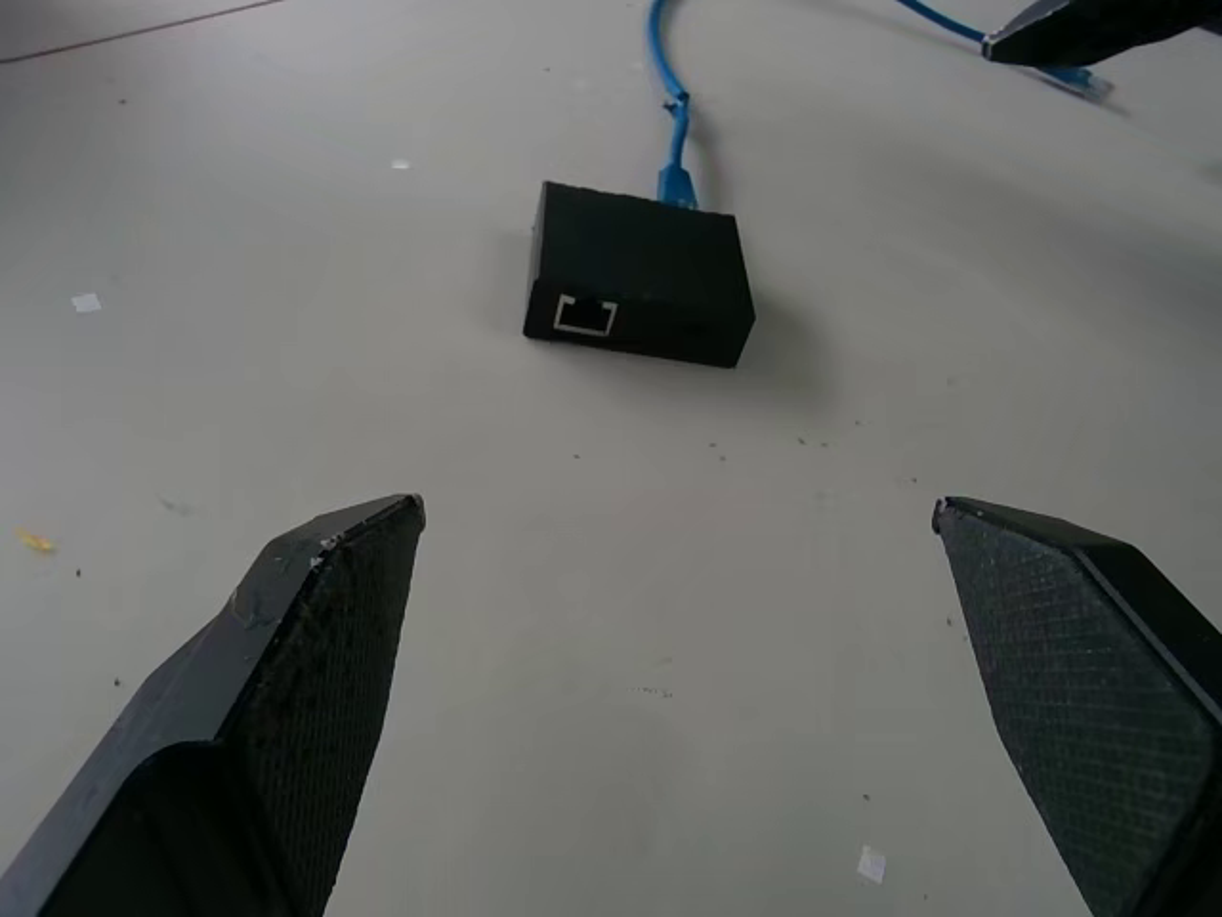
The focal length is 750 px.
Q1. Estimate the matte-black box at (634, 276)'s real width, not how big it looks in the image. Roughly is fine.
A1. 58 millimeters

